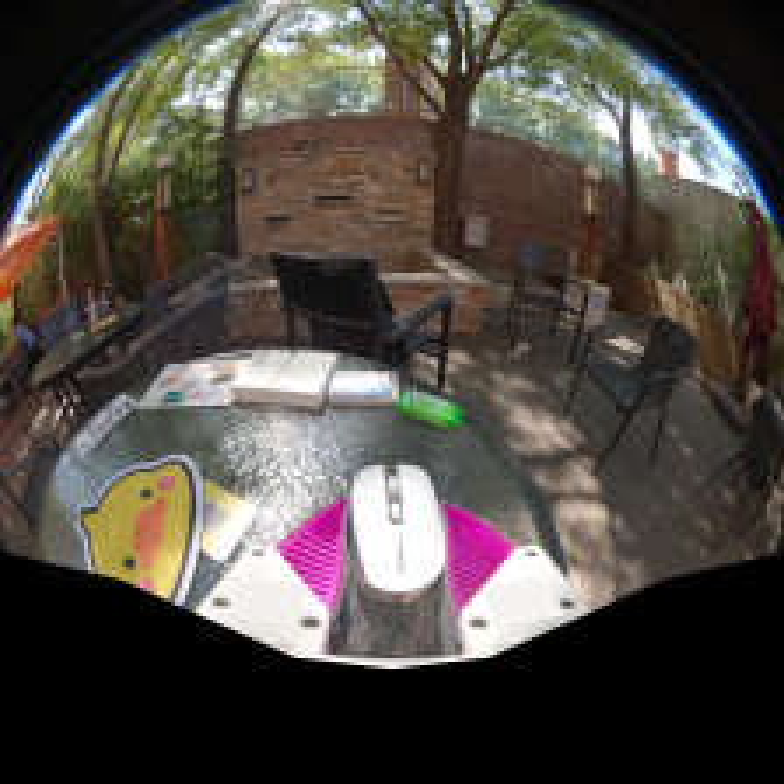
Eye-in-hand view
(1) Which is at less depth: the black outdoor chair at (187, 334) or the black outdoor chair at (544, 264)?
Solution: the black outdoor chair at (187, 334)
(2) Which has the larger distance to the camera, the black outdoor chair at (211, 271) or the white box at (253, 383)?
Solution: the black outdoor chair
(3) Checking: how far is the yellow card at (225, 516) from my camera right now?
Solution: around 10.9 in
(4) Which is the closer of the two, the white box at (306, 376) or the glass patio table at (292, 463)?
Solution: the glass patio table
